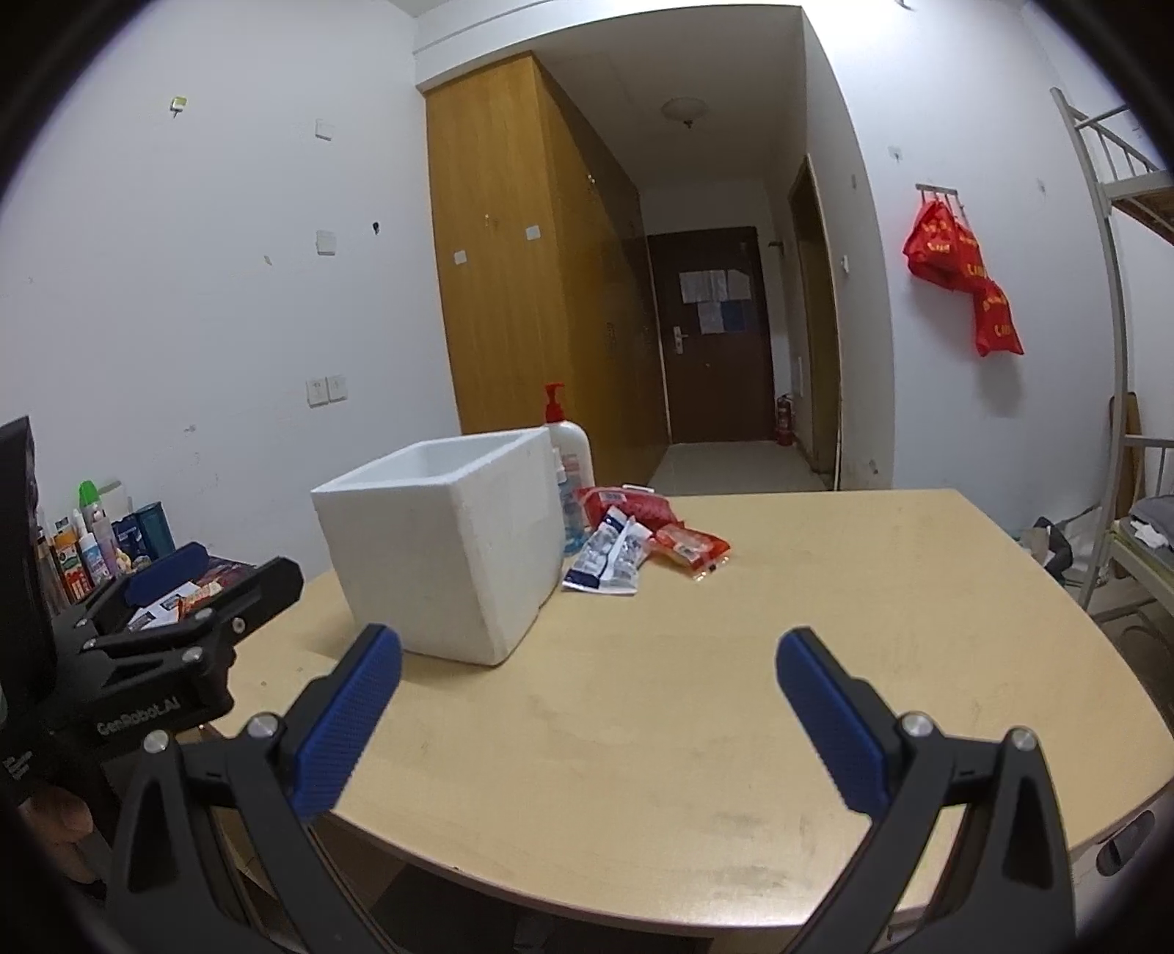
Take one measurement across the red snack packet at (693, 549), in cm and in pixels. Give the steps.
Actual size ≈ 7.9 cm
Opposite edges: (654, 533), (720, 561)
Apparent size = sqrt((720 - 654)^2 + (561 - 533)^2) = 72 px
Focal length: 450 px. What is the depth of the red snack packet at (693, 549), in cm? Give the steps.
Distance from the camera = focal length * actual size / apparent size = 450 * 7.9 / 72 = 49.4 cm
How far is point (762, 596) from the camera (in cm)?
39.4
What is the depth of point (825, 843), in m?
0.154
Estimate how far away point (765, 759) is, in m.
0.221
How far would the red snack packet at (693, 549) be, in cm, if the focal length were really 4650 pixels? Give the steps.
Distance from the camera = focal length * actual size / apparent size = 4650 * 7.9 / 72 = 510.2 cm
